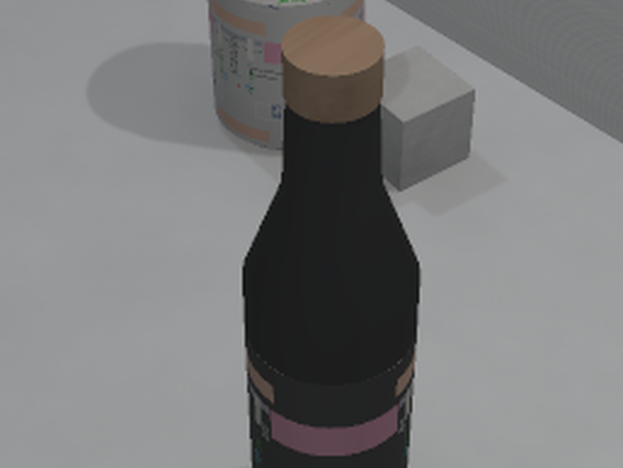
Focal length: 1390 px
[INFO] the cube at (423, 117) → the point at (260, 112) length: 8 cm.
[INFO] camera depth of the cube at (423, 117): 68 cm.
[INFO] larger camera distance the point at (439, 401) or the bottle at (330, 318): The point at (439, 401).
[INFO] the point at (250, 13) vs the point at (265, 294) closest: The point at (265, 294).
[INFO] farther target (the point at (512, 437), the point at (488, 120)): The point at (488, 120).
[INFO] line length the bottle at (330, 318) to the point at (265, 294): 2 cm.
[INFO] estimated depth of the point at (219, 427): 59 cm.
